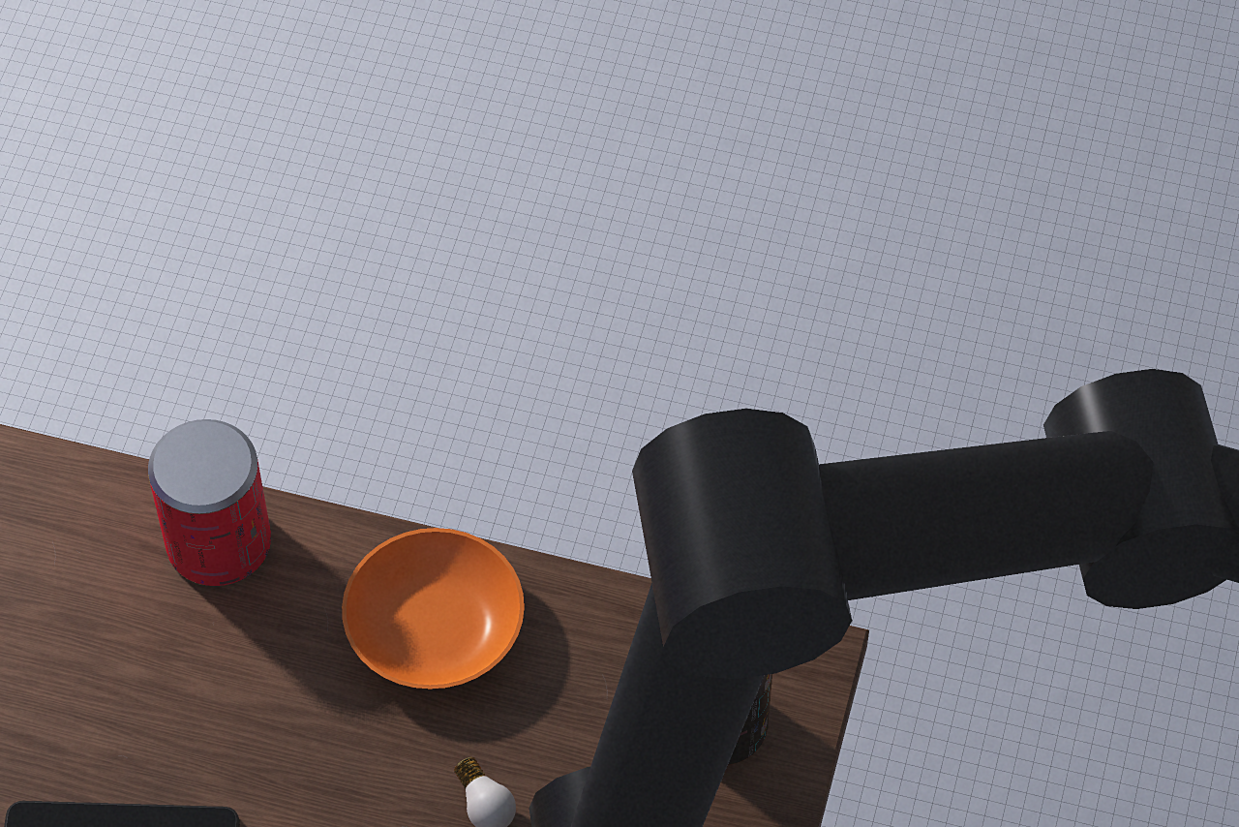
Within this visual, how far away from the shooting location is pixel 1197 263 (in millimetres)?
3430

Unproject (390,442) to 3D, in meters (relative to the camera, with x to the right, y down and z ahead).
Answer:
(-0.231, 0.029, 3.316)

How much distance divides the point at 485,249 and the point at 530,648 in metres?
1.22

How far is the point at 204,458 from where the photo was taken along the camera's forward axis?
2.22 meters

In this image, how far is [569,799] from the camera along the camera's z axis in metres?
2.06

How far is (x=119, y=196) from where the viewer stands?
3.48 metres

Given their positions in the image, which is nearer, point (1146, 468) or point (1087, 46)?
point (1146, 468)

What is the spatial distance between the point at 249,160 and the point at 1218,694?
1158 millimetres

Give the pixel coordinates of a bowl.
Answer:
[433,608]

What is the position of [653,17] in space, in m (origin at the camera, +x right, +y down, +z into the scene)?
(0.038, -0.432, 3.600)

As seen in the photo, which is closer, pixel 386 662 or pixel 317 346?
pixel 386 662

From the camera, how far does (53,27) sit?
11.787 ft

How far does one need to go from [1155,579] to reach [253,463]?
2.067 ft

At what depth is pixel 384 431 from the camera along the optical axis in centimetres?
332.3

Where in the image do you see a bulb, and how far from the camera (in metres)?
(485, 796), 2.176 metres

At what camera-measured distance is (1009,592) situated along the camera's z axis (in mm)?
3227

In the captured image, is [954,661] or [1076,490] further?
[954,661]

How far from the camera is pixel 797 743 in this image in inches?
87.88

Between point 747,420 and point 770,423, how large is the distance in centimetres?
1.4
